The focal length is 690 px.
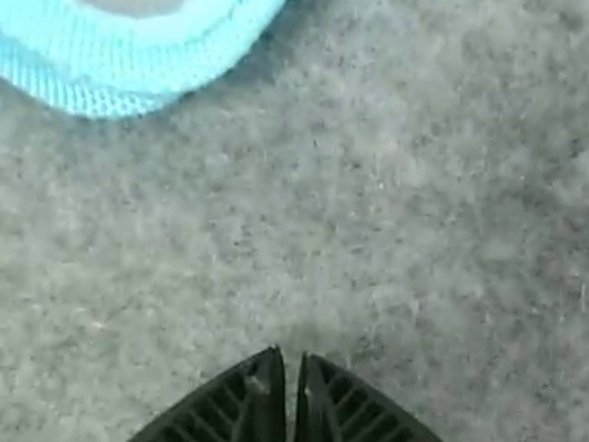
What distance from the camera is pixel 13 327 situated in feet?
0.420

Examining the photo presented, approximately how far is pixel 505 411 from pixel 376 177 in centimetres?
5.5

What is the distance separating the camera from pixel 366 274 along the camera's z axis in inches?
5.39

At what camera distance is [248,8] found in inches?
4.75

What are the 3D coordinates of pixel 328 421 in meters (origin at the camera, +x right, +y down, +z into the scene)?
(0.005, 0.031, 0.107)

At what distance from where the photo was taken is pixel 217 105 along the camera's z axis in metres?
0.137

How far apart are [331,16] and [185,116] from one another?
3.6cm

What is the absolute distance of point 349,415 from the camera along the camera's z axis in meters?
0.113

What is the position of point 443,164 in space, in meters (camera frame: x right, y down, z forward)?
(0.031, -0.012, 0.142)

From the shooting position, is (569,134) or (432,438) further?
(569,134)

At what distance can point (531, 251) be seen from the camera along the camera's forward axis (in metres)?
0.142

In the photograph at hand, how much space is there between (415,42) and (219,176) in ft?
0.163

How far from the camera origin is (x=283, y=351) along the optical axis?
13.3cm

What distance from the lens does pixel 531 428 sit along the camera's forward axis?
0.138 meters

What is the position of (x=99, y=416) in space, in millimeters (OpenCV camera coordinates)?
(-36, 36, 128)

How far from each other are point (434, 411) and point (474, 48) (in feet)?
0.249

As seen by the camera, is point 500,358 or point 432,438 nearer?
point 432,438

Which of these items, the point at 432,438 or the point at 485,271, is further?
the point at 485,271

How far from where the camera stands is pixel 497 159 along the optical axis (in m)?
0.144

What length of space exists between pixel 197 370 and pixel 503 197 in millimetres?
71

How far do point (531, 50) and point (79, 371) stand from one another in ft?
0.367
